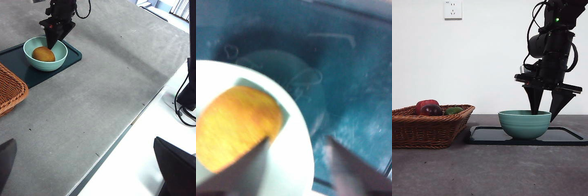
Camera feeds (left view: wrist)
[request] Is the orange-brown fruit at (43, 53) small enough across to fit a 15 centimetres opening? True or false?
[reply] True.
